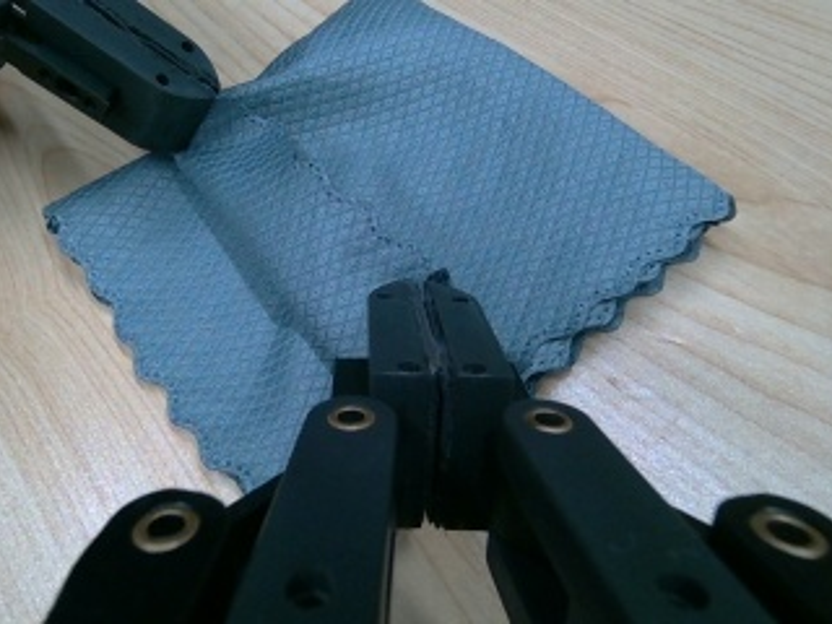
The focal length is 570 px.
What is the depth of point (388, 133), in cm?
13.5
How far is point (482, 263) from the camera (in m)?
0.113
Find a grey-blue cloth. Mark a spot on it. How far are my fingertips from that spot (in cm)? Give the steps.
Where the fingertips would meet: pixel (415, 344), depth ≈ 11.2 cm
Grey-blue cloth: pixel (404, 159), depth ≈ 13.1 cm
Ahead = object depth - fingertip depth = 13.1 - 11.2 = 1.9 cm
Right of the fingertips ≈ -0.1 cm
Down from the fingertips ≈ -4.2 cm
Straight-line distance = sqrt(ahead^2 + right^2 + down^2) = sqrt(1.9^2 + (-0.1)^2 + (-4.2)^2) = 4.6 cm
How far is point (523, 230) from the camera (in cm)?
11.4
